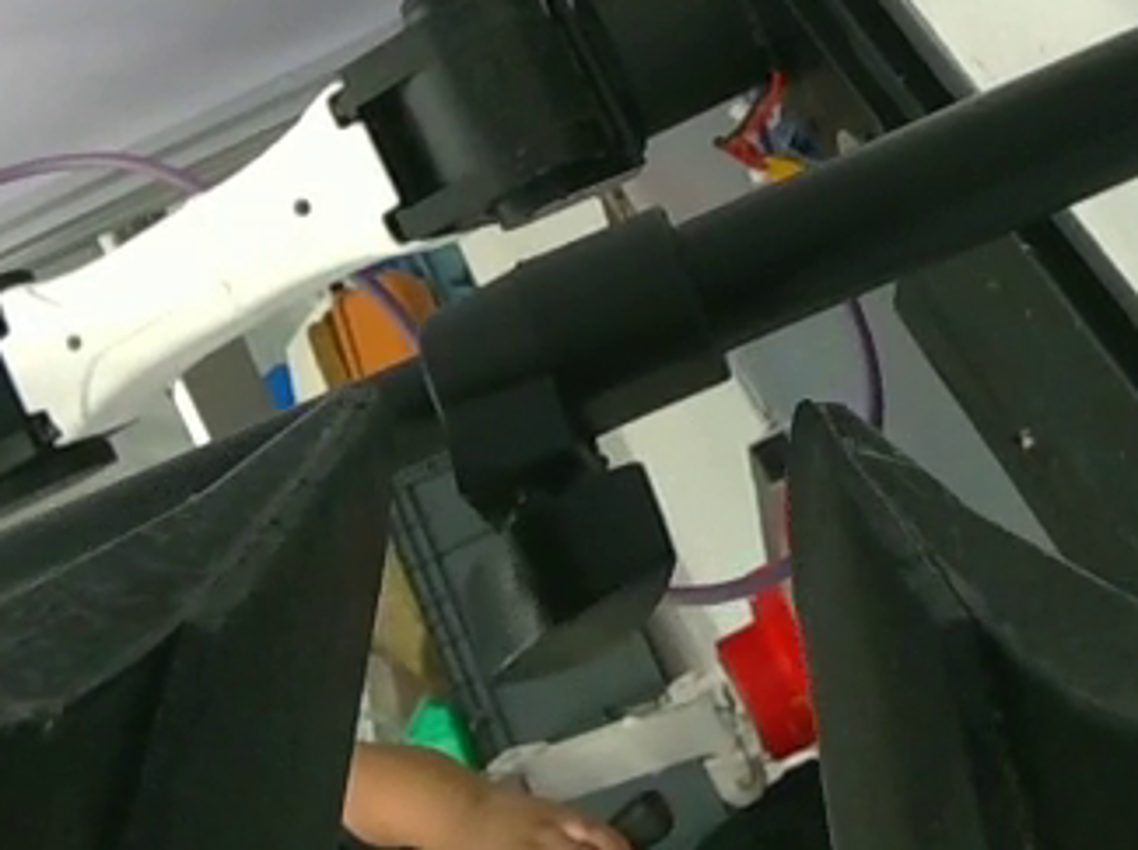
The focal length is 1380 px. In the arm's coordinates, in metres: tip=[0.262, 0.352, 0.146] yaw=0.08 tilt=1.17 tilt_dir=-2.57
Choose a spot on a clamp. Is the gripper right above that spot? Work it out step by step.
Clamp: pixel (558, 365)
Where the gripper would land: (588, 409)
Offset right in the picture ≈ -0.006 m
Offset up in the picture ≈ 0.000 m
Picture right, in the arm's axes = (cos(yaw), sin(yaw)) = (cos(0.08), sin(0.08)) = (0.997, 0.080)
Picture up, in the arm's axes = (-sin(yaw), cos(yaw)) = (-0.080, 0.997)
Move = offset right × picture right + offset up × picture up = -0.006 × (0.997, 0.080) + 0.000 × (-0.080, 0.997) = (-0.006, 0.000) m
Target = tip + move = (0.262, 0.352) + (-0.006, 0.000) = (0.256, 0.352) m
Length of the move = √((-0.006)² + 0.000²) = 0.006 m
Lined up (within 0.02 m)? 0.006 < 0.02, so yes
